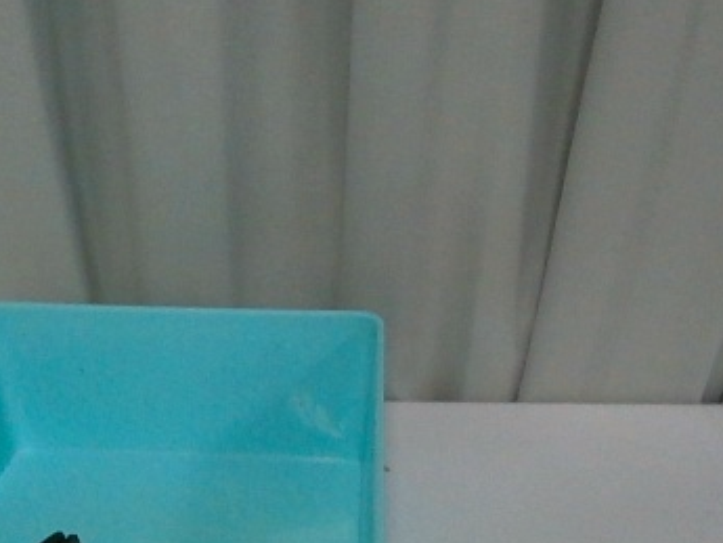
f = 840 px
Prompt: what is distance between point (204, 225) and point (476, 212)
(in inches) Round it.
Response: Approximately 6 in.

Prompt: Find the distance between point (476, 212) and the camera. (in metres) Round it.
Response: Approximately 0.52 m.

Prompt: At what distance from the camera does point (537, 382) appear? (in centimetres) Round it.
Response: Approximately 58 cm.

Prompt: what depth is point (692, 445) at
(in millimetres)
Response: Approximately 550 mm.

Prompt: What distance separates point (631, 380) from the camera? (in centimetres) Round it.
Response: Approximately 58 cm.

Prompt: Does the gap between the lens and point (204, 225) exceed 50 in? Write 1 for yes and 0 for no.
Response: 0

